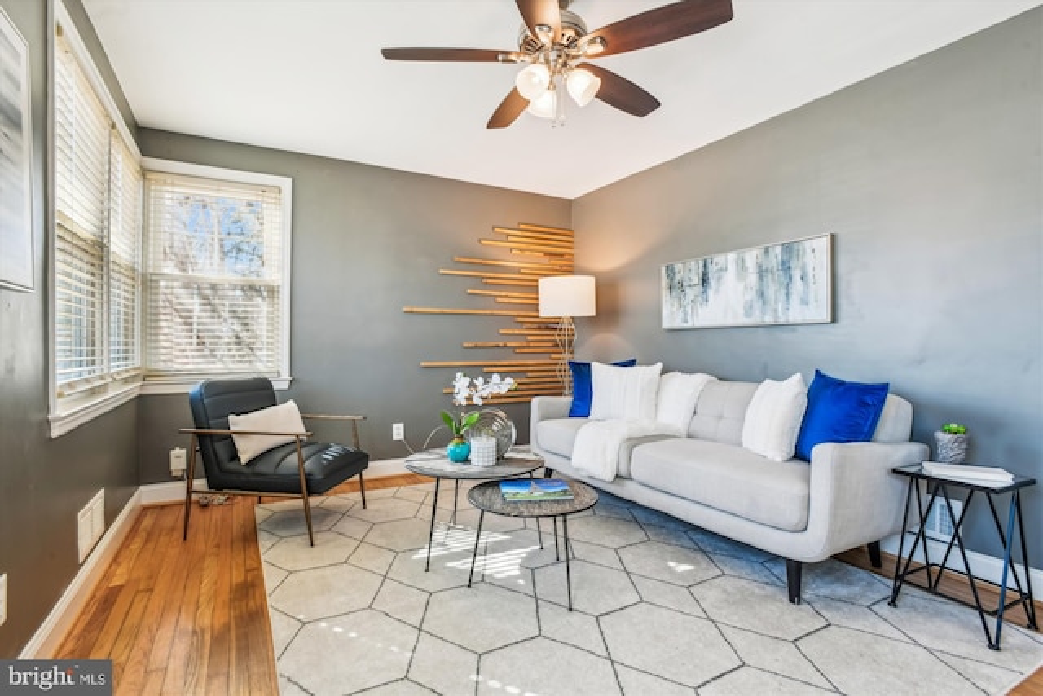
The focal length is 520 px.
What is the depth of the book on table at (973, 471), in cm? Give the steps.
Edge pixels: (922, 469), (1014, 477)
Real span ≈ 35.8 cm
Span in the image = √((1014 − 922)² + (477 − 469)²) = 92 px
Distance = focal length × real span ÷ span in the image = 520 × 35.8 ÷ 92 = 202.3 cm
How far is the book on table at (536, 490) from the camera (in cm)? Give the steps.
Edge pixels: (499, 490), (571, 490)
Real span ≈ 31.6 cm
Span in the image = 571 − 499 = 72 px
Distance = focal length × real span ÷ span in the image = 520 × 31.6 ÷ 72 = 228.2 cm
